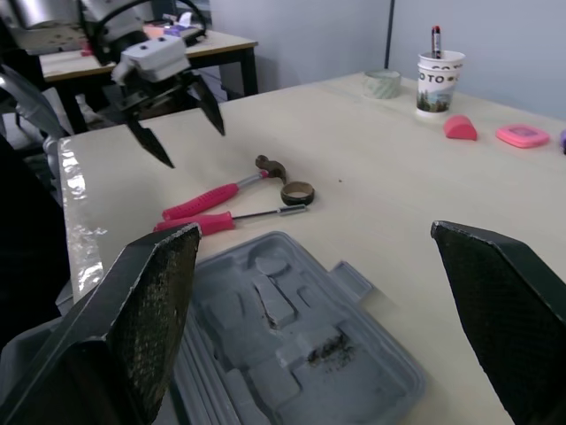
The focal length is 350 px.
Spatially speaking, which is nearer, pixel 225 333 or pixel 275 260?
pixel 225 333

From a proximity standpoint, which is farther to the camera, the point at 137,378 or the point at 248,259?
the point at 248,259

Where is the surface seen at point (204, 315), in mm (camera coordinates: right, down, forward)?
(-65, 86, 288)

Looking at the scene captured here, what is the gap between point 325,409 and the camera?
22.4 cm

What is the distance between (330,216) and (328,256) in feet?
0.22

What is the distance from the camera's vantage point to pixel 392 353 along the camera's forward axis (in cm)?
24.5

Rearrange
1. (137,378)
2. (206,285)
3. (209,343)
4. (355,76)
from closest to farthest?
1. (137,378)
2. (209,343)
3. (206,285)
4. (355,76)

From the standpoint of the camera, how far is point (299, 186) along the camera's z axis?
433 millimetres

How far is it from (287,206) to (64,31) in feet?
0.92

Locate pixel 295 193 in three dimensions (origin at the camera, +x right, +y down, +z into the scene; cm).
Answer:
(1.5, -2.3, 43.1)

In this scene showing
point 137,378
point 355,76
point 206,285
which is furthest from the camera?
point 355,76

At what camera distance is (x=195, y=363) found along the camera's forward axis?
245 mm

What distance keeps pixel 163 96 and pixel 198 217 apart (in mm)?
134

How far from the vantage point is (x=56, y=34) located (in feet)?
1.07

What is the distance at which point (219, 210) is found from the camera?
418 millimetres

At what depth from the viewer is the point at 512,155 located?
1.612ft

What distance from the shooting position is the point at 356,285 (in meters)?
0.29

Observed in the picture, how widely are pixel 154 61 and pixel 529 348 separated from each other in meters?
0.35

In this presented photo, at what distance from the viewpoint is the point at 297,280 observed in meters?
0.31

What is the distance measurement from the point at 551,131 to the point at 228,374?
0.61m

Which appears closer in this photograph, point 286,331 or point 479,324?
point 479,324

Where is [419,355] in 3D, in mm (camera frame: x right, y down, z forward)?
(98, 103, 248)

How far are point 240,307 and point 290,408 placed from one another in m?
0.09
